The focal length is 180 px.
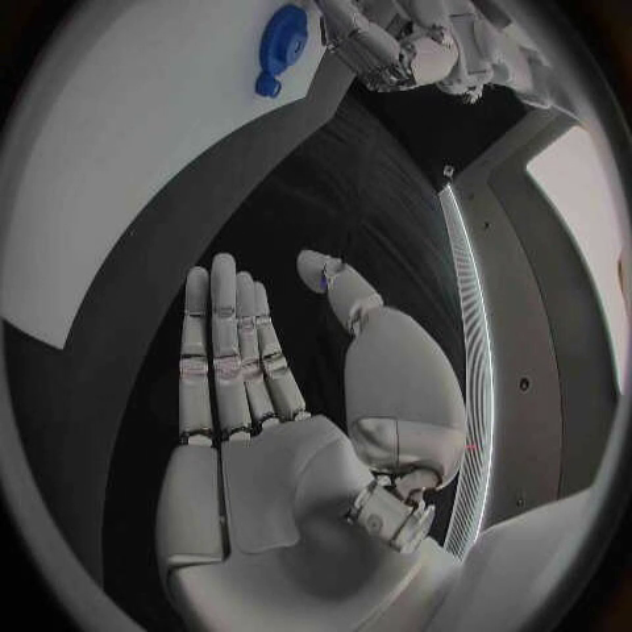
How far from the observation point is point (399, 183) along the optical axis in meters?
1.235

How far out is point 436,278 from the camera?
1.134m

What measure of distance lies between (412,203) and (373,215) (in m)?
0.724

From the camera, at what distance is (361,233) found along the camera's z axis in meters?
0.793

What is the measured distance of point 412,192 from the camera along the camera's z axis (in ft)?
4.401

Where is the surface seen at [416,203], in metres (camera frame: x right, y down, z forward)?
(0.951, -0.806, 1.317)

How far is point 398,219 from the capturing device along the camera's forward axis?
3.408ft

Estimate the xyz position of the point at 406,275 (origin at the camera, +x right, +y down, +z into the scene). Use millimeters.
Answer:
(538, -175, 914)

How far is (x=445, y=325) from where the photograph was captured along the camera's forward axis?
1046 mm

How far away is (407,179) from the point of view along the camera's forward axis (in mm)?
1380

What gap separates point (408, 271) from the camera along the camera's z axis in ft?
3.086

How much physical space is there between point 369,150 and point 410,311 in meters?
1.074

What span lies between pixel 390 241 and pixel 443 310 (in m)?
0.617

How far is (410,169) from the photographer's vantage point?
1.548 m

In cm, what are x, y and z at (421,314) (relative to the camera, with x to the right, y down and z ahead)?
(64.1, 0.0, 91.1)
